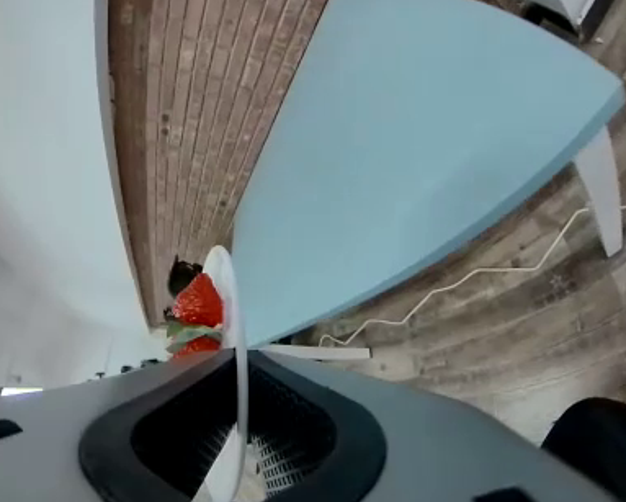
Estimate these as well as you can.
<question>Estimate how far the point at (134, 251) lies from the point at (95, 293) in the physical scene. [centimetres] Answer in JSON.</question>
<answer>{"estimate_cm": 107.9}</answer>
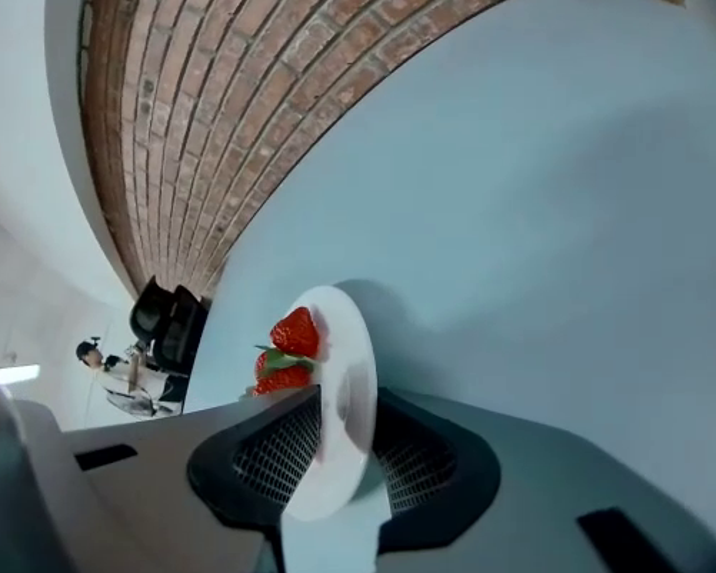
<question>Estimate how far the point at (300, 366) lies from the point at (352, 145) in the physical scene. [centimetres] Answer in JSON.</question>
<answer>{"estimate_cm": 29.0}</answer>
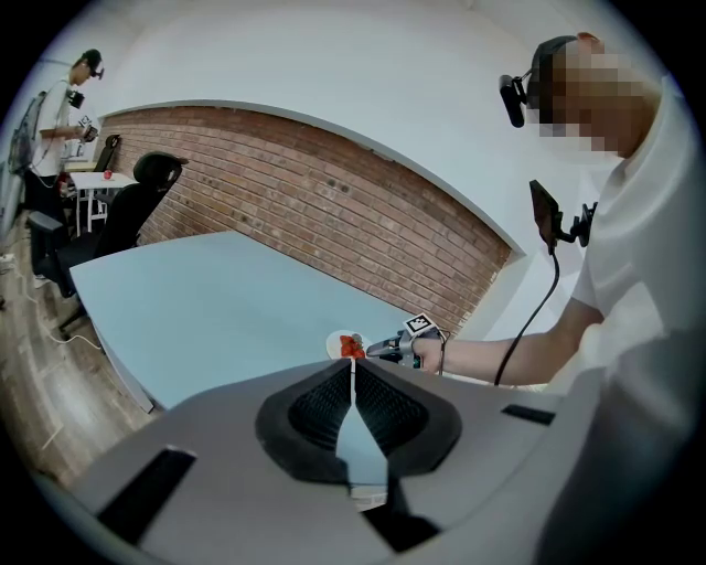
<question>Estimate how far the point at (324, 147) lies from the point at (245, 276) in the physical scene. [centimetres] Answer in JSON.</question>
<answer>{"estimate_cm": 68.6}</answer>
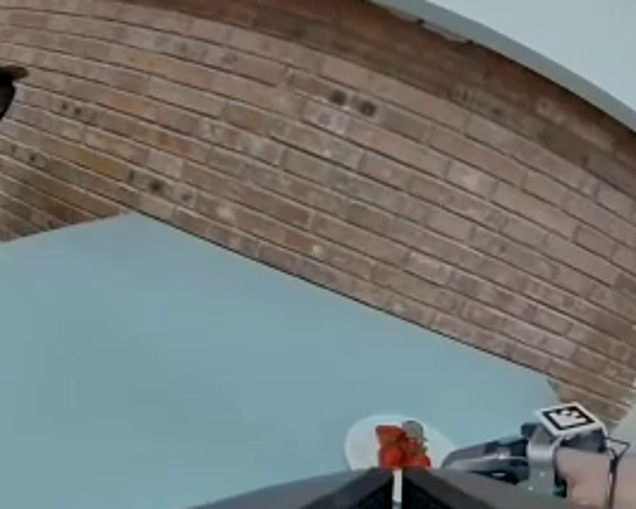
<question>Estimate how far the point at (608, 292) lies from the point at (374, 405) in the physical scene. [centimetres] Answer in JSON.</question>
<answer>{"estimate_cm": 70.7}</answer>
